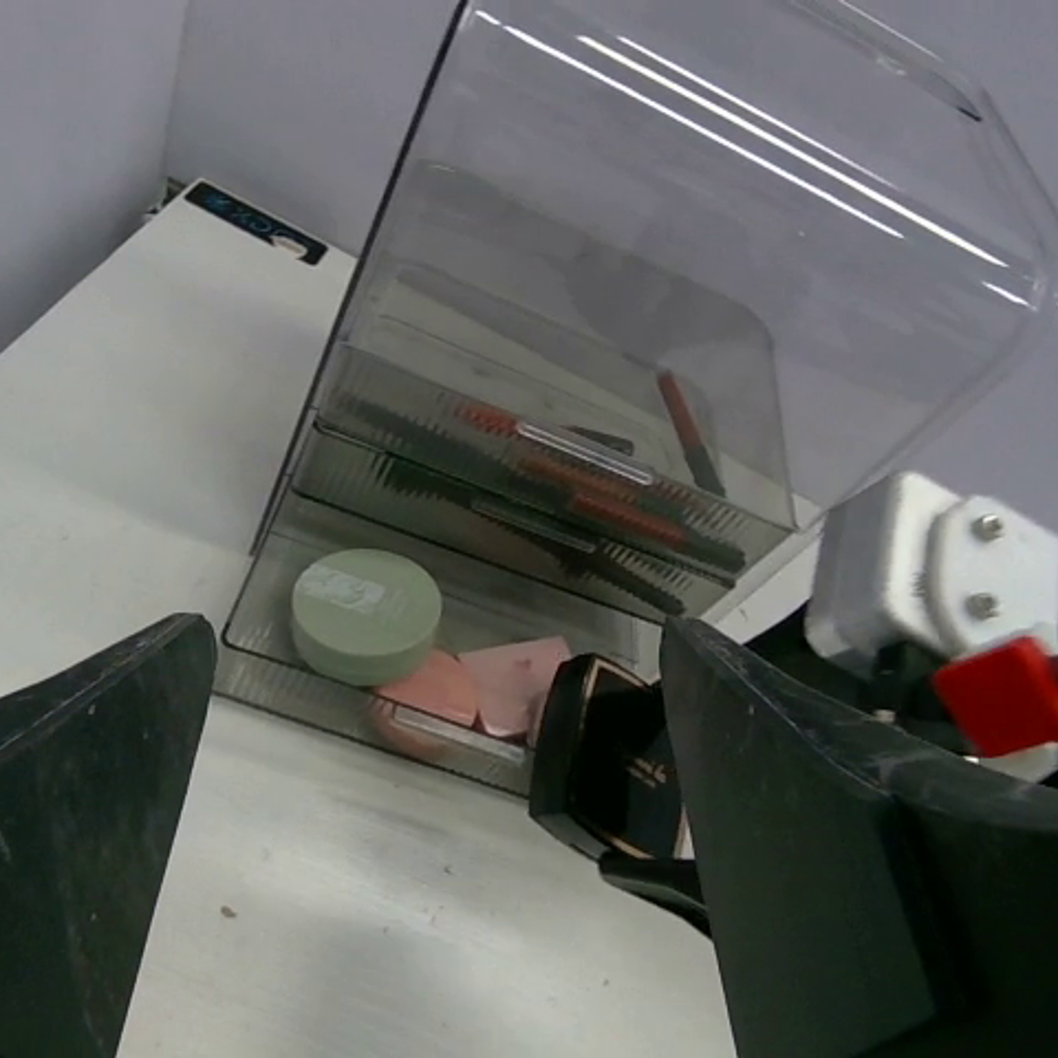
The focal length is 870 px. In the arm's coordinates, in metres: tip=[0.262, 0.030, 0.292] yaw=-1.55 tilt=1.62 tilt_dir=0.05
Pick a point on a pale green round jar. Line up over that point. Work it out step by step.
Pale green round jar: at (364, 613)
Where the gripper would land: (157, 1012)
Gap right in the image ≈ 0.051 m
Gap up in the image ≈ 0.176 m
Image right, in the arm's axes = (cos(yaw), sin(yaw)) = (cos(-1.55), sin(-1.55)) = (0.021, -1.000)
Image up, in the arm's axes = (-sin(yaw), cos(yaw)) = (1.000, 0.021)
Move = gap right * image right + gap up * image up = 0.051 * (0.021, -1.000) + 0.176 * (1.000, 0.021) = (0.177, -0.047) m
Goal = tip + move = (0.262, 0.030) + (0.177, -0.047) = (0.439, -0.017) m
Length of the move = sqrt(0.177^2 + (-0.047)^2) = 0.183 m
Lined up before moving (within 0.02 m)? 0.183 >= 0.02, so no
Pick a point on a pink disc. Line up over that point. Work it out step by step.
Pink disc: at (422, 706)
Where the gripper would land: (157, 1012)
Gap right in the image ≈ 0.092 m
Gap up in the image ≈ 0.145 m
Image right, in the arm's axes = (cos(yaw), sin(yaw)) = (cos(-1.55), sin(-1.55)) = (0.021, -1.000)
Image up, in the arm's axes = (-sin(yaw), cos(yaw)) = (1.000, 0.021)
Move = gap right * image right + gap up * image up = 0.092 * (0.021, -1.000) + 0.145 * (1.000, 0.021) = (0.147, -0.089) m
Goal = tip + move = (0.262, 0.030) + (0.147, -0.089) = (0.409, -0.059) m
Length of the move = sqrt(0.147^2 + (-0.089)^2) = 0.172 m
Lined up before moving (within 0.02 m)? 0.172 >= 0.02, so no
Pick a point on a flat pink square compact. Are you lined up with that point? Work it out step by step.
Flat pink square compact: at (516, 671)
Where the gripper would land: (157, 1012)
Gap right in the image ≈ 0.150 m
Gap up in the image ≈ 0.186 m
Image right, in the arm's axes = (cos(yaw), sin(yaw)) = (cos(-1.55), sin(-1.55)) = (0.021, -1.000)
Image up, in the arm's axes = (-sin(yaw), cos(yaw)) = (1.000, 0.021)
Move = gap right * image right + gap up * image up = 0.150 * (0.021, -1.000) + 0.186 * (1.000, 0.021) = (0.189, -0.146) m
Goal = tip + move = (0.262, 0.030) + (0.189, -0.146) = (0.451, -0.116) m
Length of the move = sqrt(0.189^2 + (-0.146)^2) = 0.239 m
Lined up (within 0.02 m)? 0.239 >= 0.02, so no
